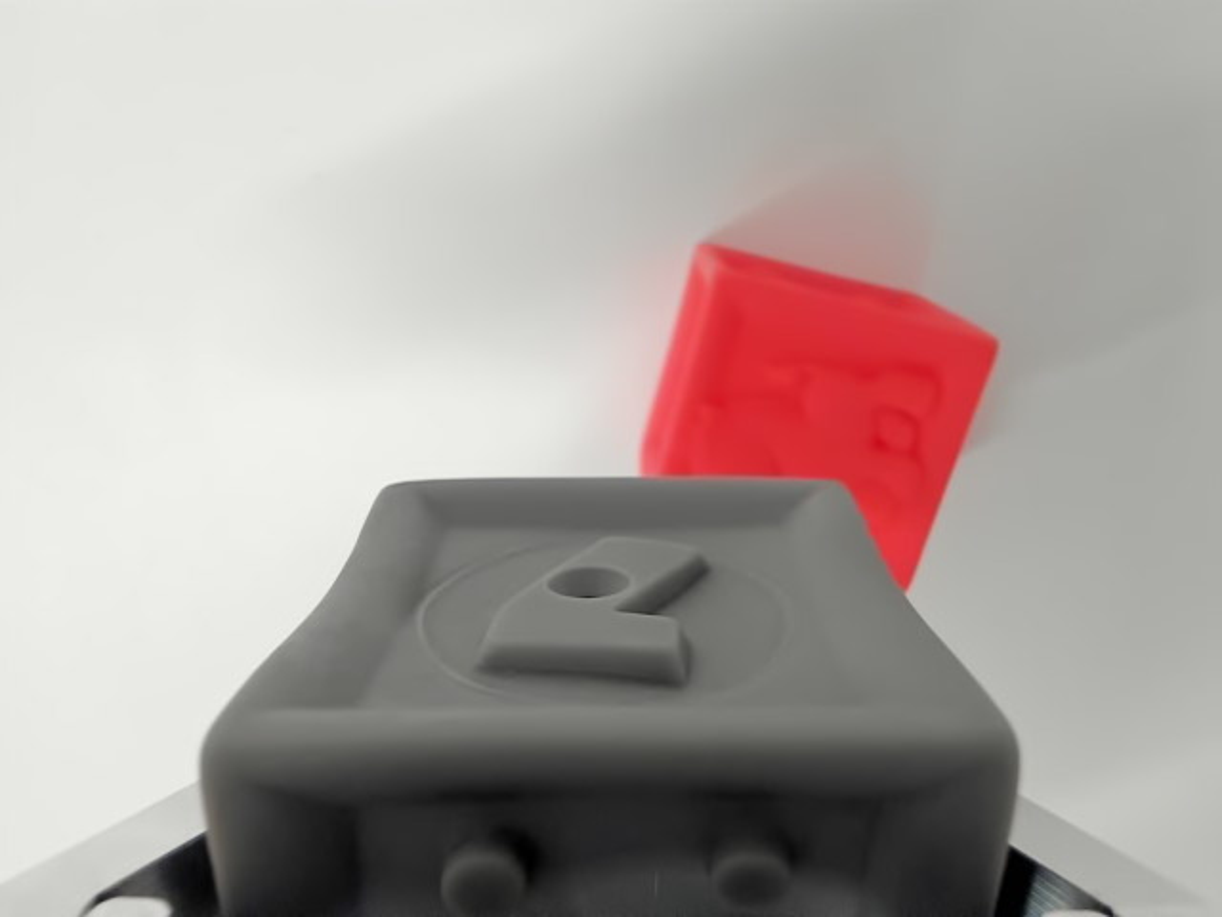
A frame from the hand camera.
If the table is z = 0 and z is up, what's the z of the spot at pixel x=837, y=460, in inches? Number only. 2.0
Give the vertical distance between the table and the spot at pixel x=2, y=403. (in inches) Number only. 0.0
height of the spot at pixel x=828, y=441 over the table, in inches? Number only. 2.0
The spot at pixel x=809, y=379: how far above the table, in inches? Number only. 2.0
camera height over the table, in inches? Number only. 9.0
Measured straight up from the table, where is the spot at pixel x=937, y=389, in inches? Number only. 2.1
